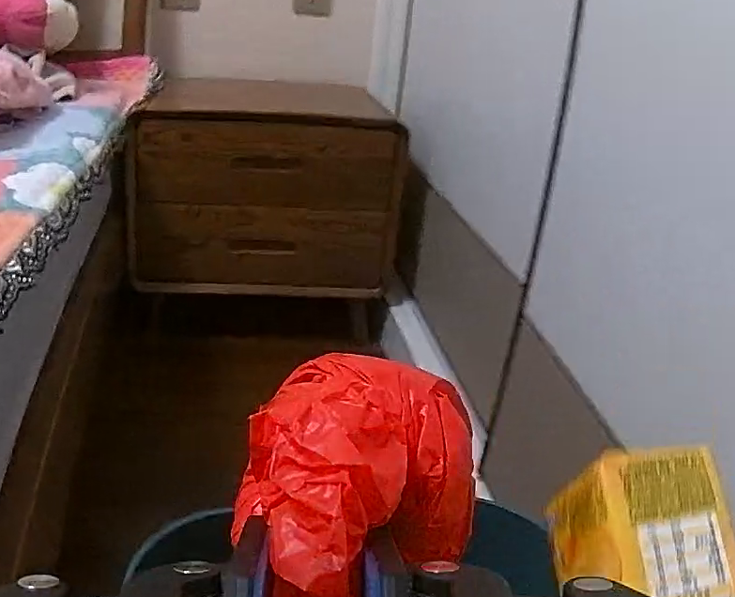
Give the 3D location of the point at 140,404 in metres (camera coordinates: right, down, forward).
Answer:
(-0.376, 0.172, 1.125)

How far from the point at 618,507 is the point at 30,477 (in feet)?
1.81

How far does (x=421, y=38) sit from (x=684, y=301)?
0.95 metres

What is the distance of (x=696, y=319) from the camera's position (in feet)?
1.69

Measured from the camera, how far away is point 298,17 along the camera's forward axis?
1442 mm

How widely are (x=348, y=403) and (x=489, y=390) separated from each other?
81.5 cm

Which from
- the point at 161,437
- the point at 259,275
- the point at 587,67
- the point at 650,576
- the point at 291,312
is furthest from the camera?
the point at 291,312

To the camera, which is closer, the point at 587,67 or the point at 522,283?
the point at 587,67

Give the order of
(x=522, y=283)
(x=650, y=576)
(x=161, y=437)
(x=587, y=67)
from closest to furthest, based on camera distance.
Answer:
(x=650, y=576) < (x=587, y=67) < (x=522, y=283) < (x=161, y=437)

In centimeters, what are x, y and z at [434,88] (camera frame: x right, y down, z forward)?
(12.2, -37.7, 123.2)

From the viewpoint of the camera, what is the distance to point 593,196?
0.68 m

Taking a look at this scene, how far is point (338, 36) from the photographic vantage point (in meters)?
1.48

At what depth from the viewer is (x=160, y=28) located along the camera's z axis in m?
1.38

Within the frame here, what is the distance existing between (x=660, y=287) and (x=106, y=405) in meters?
0.88

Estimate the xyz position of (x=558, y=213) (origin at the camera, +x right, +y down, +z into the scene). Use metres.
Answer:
(0.209, -0.095, 0.758)

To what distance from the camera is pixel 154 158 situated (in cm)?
114.6

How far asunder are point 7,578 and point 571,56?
739 millimetres

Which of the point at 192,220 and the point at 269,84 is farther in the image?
the point at 269,84

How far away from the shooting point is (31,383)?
0.65 meters

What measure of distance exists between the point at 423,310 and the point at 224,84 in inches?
23.78

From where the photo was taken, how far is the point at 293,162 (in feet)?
3.94

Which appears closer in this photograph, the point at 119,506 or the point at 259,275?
the point at 119,506

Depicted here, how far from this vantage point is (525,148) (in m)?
0.85
